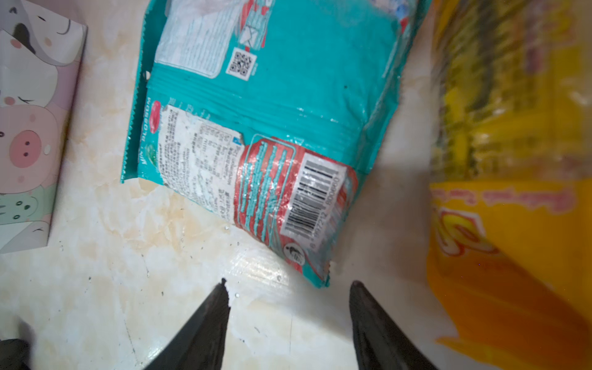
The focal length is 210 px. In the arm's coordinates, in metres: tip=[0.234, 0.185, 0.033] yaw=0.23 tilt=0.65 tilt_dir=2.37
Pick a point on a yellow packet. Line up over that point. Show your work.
Yellow packet: at (512, 208)
Where the gripper would land: (300, 274)
Error right in the picture ≈ 0.066 m
Error up in the picture ≈ 0.040 m
Picture right, in the arm's axes = (cos(yaw), sin(yaw)) = (cos(0.23), sin(0.23)) = (0.974, 0.228)
Picture up, in the arm's axes = (-sin(yaw), cos(yaw)) = (-0.228, 0.974)
Move = error right × picture right + error up × picture up = 0.066 × (0.974, 0.228) + 0.040 × (-0.228, 0.974) = (0.055, 0.054) m
Target = tip + move = (0.234, 0.185) + (0.055, 0.054) = (0.289, 0.239) m
Length of the move = √(0.055² + 0.054²) = 0.077 m
Lined up before moving (within 0.02 m)? 0.077 ≥ 0.02, so no
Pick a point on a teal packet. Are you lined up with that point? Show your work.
Teal packet: at (272, 112)
Where the gripper would land: (300, 274)
Error right in the picture ≈ -0.002 m
Error up in the picture ≈ 0.075 m
Picture right, in the arm's axes = (cos(yaw), sin(yaw)) = (cos(0.23), sin(0.23)) = (0.974, 0.228)
Picture up, in the arm's axes = (-sin(yaw), cos(yaw)) = (-0.228, 0.974)
Move = error right × picture right + error up × picture up = -0.002 × (0.974, 0.228) + 0.075 × (-0.228, 0.974) = (-0.019, 0.073) m
Target = tip + move = (0.234, 0.185) + (-0.019, 0.073) = (0.215, 0.258) m
Length of the move = √((-0.019)² + 0.073²) = 0.075 m
Lined up (within 0.02 m)? 0.075 ≥ 0.02, so no
